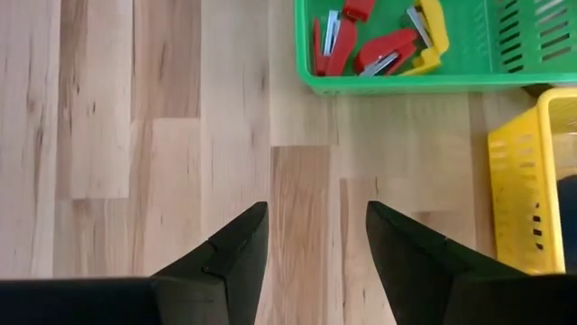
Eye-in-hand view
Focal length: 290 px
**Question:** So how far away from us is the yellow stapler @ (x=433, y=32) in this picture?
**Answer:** 17.8 centimeters

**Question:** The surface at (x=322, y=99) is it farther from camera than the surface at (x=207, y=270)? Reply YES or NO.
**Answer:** YES

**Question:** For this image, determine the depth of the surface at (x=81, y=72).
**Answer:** 18.2 centimeters

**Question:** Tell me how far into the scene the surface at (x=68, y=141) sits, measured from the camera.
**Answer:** 17.9 centimeters

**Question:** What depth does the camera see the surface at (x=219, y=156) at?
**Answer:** 18.4 centimeters

